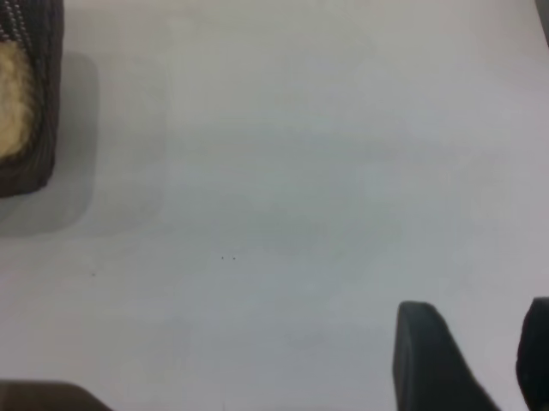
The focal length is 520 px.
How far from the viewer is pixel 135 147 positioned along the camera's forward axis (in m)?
0.490

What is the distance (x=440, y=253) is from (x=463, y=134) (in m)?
0.130

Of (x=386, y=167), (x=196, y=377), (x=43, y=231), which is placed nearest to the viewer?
(x=196, y=377)

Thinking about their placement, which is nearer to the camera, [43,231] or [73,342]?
[73,342]

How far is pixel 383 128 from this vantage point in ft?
1.679

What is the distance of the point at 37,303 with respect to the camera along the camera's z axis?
0.424 metres

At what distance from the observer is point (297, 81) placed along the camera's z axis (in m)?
0.532

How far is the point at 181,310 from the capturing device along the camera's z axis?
42.7cm

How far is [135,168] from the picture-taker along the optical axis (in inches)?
18.93

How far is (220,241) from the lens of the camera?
453mm

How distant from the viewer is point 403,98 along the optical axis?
1.730 feet

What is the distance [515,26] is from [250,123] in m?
0.316

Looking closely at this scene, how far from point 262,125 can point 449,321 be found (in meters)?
0.245

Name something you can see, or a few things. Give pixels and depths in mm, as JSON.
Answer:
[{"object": "basket", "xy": [35, 128], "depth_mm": 392}, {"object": "bread", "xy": [13, 99], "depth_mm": 427}]

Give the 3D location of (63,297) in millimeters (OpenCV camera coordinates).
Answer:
(-168, 71, 427)

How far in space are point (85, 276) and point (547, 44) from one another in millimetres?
526

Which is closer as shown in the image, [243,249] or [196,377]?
[196,377]

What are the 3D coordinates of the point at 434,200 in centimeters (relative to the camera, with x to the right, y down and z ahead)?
(15.0, -0.8, 47.9)
